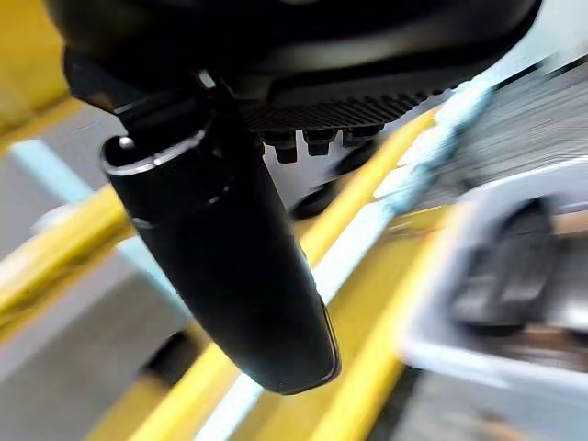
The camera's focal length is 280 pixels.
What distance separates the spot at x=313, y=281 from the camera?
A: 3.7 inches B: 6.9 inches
A: 3.7 inches
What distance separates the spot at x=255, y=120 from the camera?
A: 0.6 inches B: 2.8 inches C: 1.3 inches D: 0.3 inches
B: 2.8 inches
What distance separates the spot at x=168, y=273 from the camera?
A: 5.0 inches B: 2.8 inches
B: 2.8 inches
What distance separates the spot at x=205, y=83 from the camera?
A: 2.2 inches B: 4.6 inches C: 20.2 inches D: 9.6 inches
A: 2.2 inches
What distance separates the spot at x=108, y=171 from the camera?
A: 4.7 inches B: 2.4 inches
B: 2.4 inches
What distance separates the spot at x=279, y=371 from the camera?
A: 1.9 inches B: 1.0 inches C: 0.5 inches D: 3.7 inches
D: 3.7 inches
